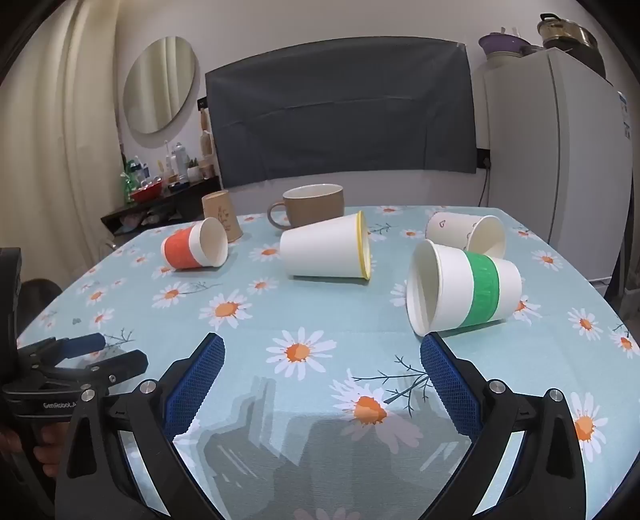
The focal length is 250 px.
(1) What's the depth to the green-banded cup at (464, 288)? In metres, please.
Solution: Roughly 0.149 m from the viewpoint.
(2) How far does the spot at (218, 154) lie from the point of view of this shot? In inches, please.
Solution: I'd say 39.9 in.
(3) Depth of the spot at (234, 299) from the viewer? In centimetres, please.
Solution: It's about 26.2 cm away.
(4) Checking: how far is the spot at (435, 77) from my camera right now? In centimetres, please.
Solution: About 68.8 cm.
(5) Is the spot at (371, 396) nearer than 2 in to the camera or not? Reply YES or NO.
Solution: NO
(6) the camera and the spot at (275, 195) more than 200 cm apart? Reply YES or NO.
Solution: NO
